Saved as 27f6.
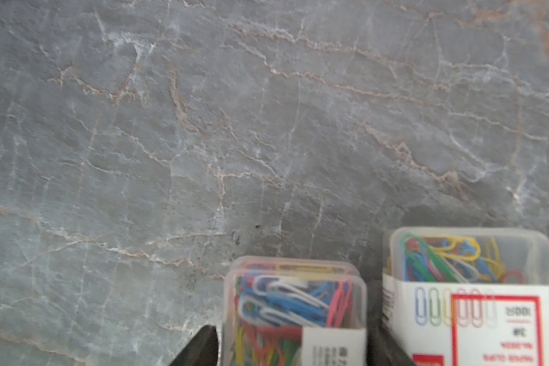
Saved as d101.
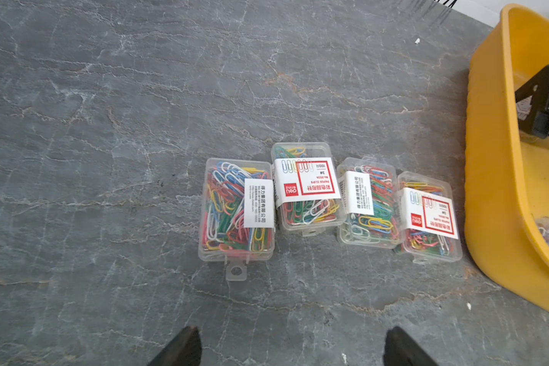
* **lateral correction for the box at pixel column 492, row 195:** 7in right.
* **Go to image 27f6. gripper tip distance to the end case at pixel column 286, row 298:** 1in.
